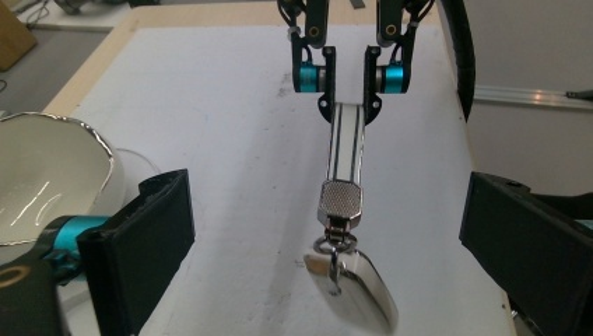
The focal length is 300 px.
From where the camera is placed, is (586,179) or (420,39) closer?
(420,39)

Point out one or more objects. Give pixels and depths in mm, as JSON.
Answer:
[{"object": "bowl", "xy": [42, 174], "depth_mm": 287}]

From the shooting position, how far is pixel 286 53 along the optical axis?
17.56 inches

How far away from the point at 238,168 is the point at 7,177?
0.20 m

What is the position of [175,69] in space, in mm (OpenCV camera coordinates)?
(-181, -148, 452)

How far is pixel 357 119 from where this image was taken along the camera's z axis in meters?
0.16

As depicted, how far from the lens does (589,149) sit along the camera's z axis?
93.7 centimetres

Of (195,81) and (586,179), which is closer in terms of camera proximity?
(195,81)

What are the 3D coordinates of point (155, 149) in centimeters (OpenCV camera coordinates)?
(-16.9, -2.3, 36.3)

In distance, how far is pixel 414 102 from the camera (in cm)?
36.5

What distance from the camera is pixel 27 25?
1.90 m

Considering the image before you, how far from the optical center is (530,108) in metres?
1.05

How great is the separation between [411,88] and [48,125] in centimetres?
38.9

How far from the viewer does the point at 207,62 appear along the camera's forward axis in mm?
453

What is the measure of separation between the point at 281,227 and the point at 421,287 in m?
0.13

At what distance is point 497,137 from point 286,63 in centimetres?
88.7

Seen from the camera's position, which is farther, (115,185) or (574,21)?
(574,21)

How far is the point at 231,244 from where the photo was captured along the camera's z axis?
0.935 ft
